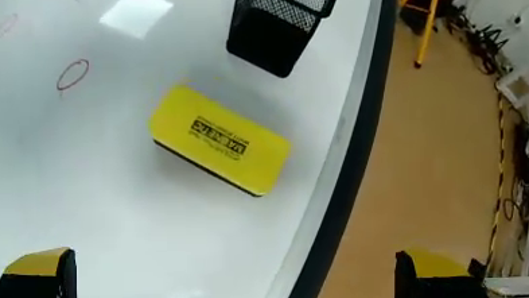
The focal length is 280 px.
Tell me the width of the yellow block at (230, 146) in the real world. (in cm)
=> 5.2 cm
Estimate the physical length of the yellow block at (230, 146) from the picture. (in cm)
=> 10.9 cm
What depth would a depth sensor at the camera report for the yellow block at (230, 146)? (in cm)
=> 22.1 cm
